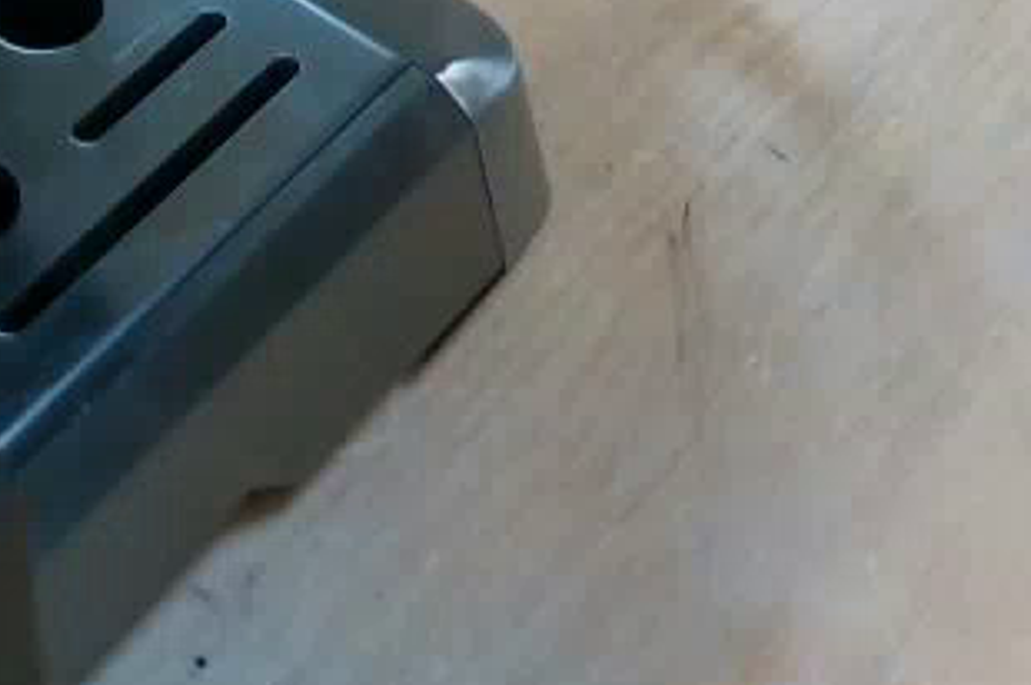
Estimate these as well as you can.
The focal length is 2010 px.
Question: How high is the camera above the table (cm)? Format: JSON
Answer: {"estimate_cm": 32}

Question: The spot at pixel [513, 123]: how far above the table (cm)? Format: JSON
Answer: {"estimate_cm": 4}

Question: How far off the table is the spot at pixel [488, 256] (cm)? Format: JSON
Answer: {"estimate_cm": 2}

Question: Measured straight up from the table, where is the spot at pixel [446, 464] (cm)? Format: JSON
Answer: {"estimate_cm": 0}

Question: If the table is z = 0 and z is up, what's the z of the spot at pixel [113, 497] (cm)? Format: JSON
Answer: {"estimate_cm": 5}

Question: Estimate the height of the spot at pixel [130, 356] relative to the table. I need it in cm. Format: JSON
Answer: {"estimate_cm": 6}

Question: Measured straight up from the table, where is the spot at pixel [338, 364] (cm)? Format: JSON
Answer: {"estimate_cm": 3}

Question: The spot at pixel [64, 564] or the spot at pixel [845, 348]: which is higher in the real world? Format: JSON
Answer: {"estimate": "spot at pixel [64, 564]"}

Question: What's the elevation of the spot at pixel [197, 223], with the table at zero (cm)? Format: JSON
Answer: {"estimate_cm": 6}

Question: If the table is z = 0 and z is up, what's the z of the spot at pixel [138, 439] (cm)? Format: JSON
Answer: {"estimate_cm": 5}

